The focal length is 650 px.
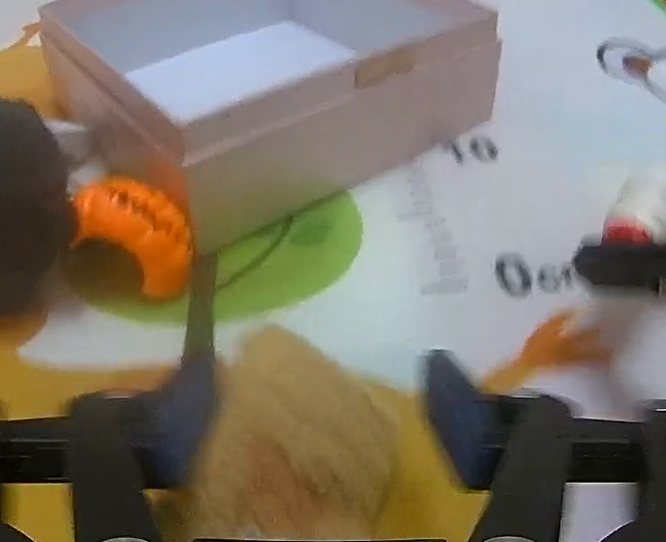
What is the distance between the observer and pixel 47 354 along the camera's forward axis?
0.232 m

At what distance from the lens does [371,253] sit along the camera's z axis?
0.280m

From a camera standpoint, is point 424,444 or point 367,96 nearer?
point 424,444

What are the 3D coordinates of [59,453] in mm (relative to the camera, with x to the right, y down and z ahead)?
(-38, 26, 85)

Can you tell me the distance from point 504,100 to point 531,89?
0.026 meters

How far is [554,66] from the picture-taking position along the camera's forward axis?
421 millimetres

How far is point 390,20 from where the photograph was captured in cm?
38.8

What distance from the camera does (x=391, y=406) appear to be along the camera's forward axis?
217 mm

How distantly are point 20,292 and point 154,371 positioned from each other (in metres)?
0.063

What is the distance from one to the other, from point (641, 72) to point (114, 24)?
1.200 ft

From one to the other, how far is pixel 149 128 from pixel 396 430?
154 mm

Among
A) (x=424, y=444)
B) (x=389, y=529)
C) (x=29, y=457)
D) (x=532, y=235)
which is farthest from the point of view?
(x=532, y=235)

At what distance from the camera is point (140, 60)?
1.336ft

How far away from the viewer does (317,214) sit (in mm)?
302

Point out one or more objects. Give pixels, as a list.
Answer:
- tan plush toy (306, 451)

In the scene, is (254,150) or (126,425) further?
(254,150)

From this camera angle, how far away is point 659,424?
0.087 metres

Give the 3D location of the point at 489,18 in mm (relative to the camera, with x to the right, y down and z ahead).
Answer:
(84, -131, 320)
